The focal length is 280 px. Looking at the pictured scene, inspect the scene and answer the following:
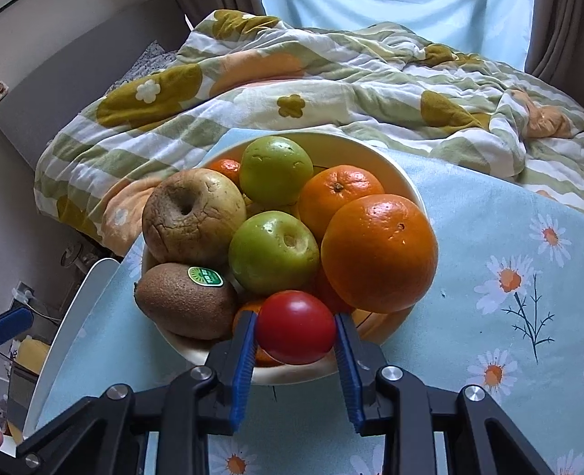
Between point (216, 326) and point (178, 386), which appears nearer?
point (178, 386)

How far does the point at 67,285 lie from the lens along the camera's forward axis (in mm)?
993

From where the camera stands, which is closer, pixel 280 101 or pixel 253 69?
pixel 280 101

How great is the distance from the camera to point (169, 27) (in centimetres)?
103.9

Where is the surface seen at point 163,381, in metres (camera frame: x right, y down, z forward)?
(-0.092, 0.101, 0.167)

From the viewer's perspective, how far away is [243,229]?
158 mm

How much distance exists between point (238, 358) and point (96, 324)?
0.614 ft

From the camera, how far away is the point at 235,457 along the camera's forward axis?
0.436ft

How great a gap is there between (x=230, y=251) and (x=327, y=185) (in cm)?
7.1

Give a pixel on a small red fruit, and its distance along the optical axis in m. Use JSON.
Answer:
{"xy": [294, 326], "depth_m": 0.104}

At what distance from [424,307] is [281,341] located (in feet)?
0.365

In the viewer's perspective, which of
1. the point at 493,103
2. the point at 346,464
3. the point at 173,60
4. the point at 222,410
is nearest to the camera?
the point at 222,410

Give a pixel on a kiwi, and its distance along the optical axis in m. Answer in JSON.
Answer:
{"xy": [182, 303], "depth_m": 0.143}

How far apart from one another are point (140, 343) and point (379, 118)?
61.1cm

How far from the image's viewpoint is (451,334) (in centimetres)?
15.4

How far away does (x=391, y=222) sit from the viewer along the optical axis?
116 mm

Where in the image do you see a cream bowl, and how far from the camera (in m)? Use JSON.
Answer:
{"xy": [404, 186], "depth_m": 0.183}

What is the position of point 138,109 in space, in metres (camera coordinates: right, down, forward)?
(-0.441, -0.373, 0.668)

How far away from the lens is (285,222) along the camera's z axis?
0.524ft

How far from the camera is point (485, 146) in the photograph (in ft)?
1.249

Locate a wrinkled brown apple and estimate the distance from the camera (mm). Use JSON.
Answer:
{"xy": [191, 215], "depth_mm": 162}
